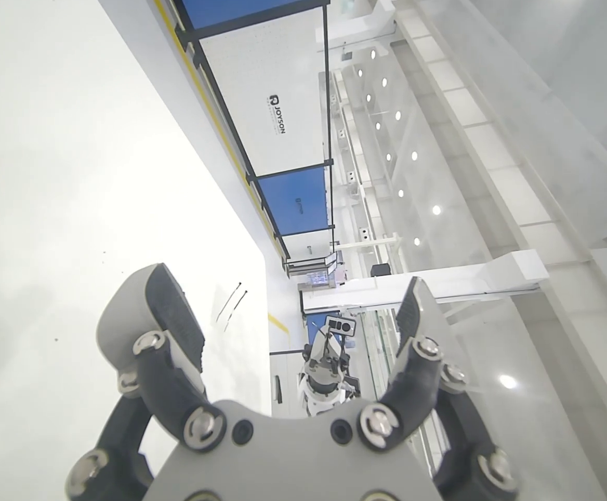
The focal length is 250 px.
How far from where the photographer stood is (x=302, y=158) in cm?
248.4

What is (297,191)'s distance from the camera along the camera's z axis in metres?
2.86

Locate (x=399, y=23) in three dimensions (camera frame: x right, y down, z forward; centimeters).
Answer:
(173.8, -412.9, 454.9)

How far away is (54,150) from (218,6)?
2047 mm

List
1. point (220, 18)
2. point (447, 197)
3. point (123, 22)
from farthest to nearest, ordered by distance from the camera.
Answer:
point (447, 197), point (220, 18), point (123, 22)

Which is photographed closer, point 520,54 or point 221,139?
point 221,139

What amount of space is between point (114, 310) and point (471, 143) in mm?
4694

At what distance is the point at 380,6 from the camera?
4.57 m

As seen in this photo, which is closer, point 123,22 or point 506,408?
point 123,22

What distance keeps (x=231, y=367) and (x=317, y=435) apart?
1.632 ft

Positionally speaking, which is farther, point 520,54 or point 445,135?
point 445,135

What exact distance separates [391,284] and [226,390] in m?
4.16

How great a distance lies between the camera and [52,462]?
0.496 ft

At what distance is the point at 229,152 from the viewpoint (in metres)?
2.26

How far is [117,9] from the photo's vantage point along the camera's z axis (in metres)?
1.19

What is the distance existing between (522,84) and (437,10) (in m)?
2.22

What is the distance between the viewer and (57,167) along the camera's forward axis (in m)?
0.21

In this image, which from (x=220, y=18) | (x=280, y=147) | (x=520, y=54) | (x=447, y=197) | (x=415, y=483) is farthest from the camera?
(x=447, y=197)

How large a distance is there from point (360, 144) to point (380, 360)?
515.4cm

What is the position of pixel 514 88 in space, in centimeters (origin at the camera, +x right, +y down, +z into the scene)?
(262.8, -202.6, 310.2)

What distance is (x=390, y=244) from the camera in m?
5.42

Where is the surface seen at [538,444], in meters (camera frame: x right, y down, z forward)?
(3.080, 2.532, 2.882)

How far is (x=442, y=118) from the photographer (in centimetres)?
461.8
